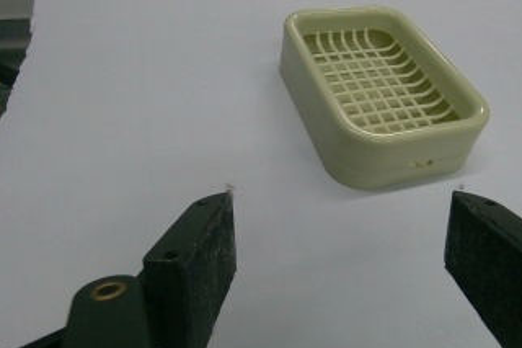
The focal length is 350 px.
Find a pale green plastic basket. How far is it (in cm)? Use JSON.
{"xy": [395, 113], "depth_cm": 19.6}
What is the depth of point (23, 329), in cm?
12.5
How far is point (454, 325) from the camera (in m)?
0.14
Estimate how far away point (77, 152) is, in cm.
17.6
